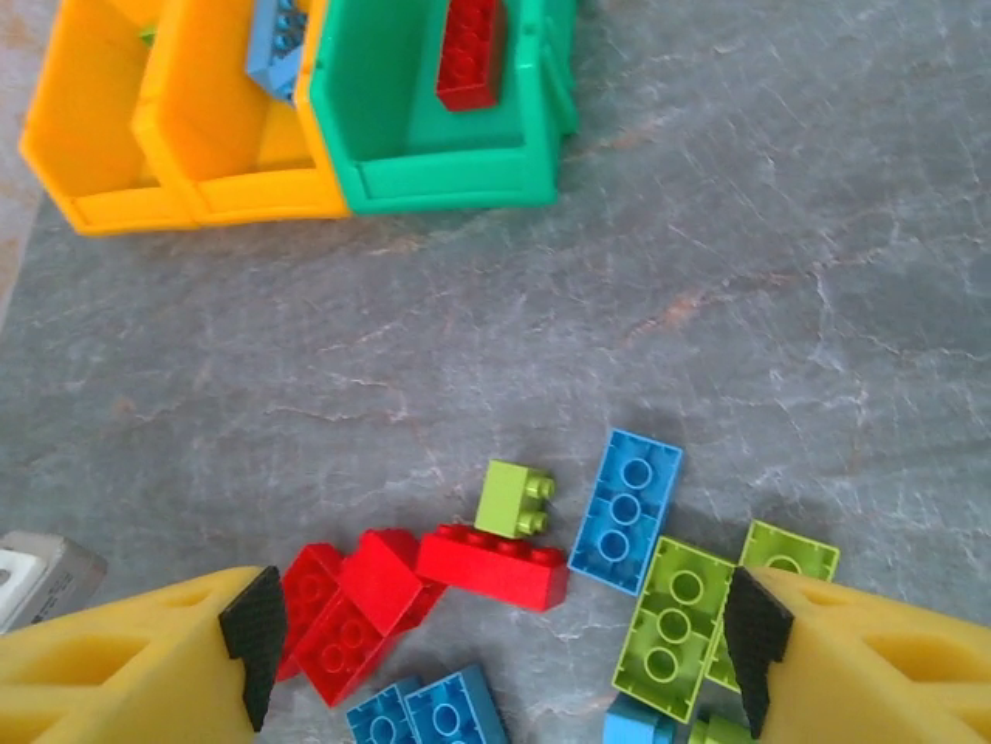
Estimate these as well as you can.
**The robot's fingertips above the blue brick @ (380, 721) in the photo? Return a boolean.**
True.

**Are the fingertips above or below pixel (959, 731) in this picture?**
Above.

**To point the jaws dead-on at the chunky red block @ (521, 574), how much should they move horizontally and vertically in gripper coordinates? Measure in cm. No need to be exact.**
Right by 1 cm / down by 12 cm.

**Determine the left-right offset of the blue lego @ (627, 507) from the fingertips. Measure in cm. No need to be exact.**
Right by 6 cm.

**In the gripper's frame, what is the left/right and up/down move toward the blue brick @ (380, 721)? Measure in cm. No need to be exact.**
Left by 6 cm / down by 20 cm.

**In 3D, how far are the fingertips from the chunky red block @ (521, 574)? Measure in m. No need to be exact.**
0.17 m.

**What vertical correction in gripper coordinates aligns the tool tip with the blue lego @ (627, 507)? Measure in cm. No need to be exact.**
Down by 10 cm.

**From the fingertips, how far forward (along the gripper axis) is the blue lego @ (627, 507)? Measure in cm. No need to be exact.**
14 cm.

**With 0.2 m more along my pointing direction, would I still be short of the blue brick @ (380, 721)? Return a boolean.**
False

